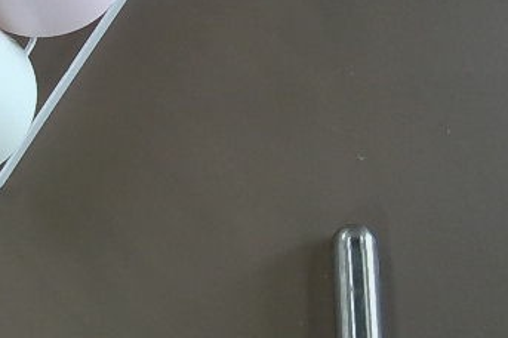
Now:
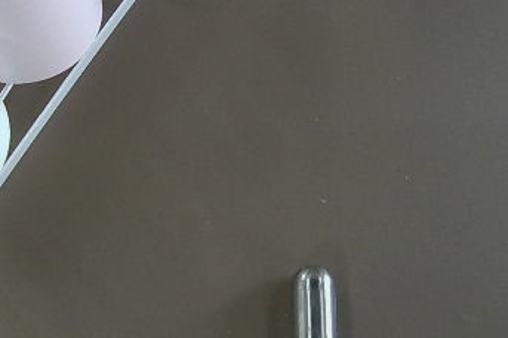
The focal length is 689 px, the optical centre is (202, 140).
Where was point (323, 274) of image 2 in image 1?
[364, 233]
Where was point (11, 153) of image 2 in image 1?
[37, 112]
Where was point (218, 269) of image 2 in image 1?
[253, 230]
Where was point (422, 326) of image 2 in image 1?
[467, 285]
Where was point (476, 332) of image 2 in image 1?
out of view
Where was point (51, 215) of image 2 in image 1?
[78, 179]
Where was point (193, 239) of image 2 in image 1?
[226, 200]
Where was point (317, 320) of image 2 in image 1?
[359, 281]
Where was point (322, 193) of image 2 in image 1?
[359, 149]
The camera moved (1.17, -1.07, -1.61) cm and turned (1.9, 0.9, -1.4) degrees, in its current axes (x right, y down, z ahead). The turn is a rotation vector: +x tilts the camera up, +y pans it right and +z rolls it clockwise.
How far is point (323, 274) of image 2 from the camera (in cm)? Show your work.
In image 1: (364, 233)
Lens distortion: small
With the camera's turn undone = (364, 233) rotated by (-1.9, -0.9, 1.4) degrees = (351, 260)
Disparity in x = 351 - 323 = 28 px
Pixels from centre = 351 - 202 = 149 px
Depth = (focal length × move right - pixels from centre × move ahead) / disparity = (689 × 1.17 - 149 × (-1.61)) / 28 = (806.13 - (-239.89)) / 28 = 1046.02 / 28 = 37.4 cm
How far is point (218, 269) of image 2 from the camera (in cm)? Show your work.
In image 1: (253, 230)
Lens distortion: small
With the camera's turn undone = (253, 230) rotated by (-1.9, -0.9, 1.4) degrees = (240, 254)
Disparity in x = 240 - 218 = 22 px
Pixels from centre = 240 - 202 = 38 px
Depth = (focal length × move right - pixels from centre × move ahead) / disparity = (689 × 1.17 - 38 × (-1.61)) / 22 = (806.13 - (-61.18)) / 22 = 867.31 / 22 = 39.4 cm
